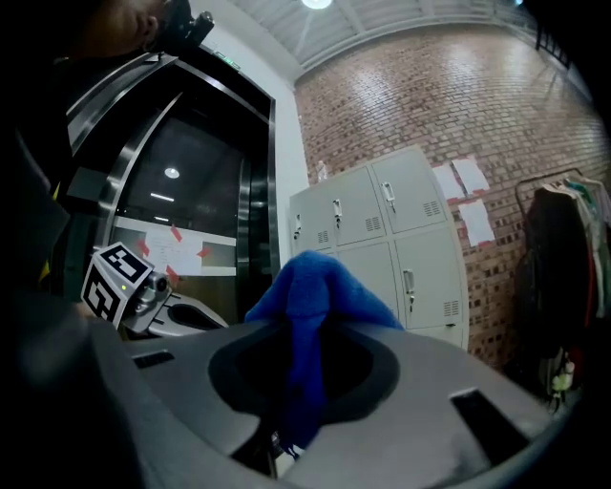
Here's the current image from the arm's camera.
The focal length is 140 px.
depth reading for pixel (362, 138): 118 cm
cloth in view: Y
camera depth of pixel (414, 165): 57 cm
